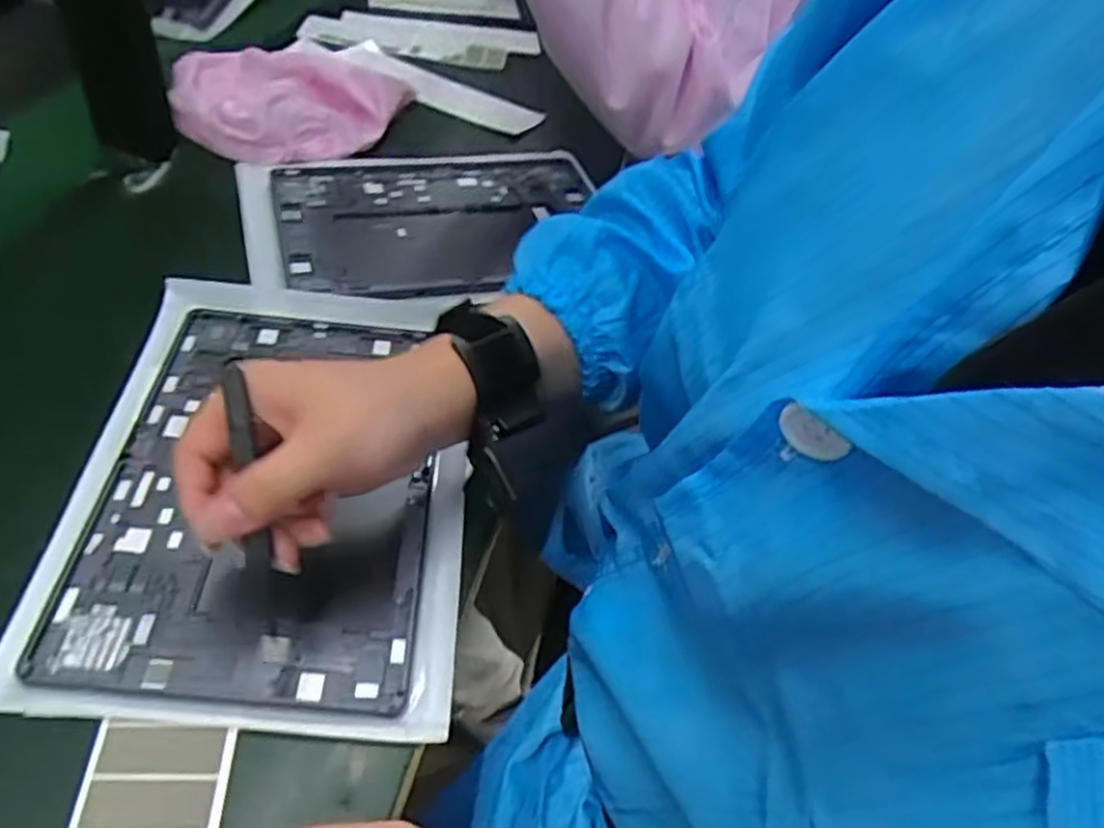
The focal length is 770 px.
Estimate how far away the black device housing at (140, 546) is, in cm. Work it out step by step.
Edges: (24, 650), (412, 650)
True size ≈ 21.3 cm
Size in pixels = 412 − 24 = 388 px
Depth = focal length × true size / size in pixels = 770 × 21.3 / 388 = 42.3 cm
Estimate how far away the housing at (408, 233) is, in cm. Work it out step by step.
Edges: (271, 209), (592, 193)
True size ≈ 25.0 cm
Size in pixels = √((592 − 271)² + (209 − 193)²) = 321 px
Depth = focal length × true size / size in pixels = 770 × 25.0 / 321 = 60.0 cm
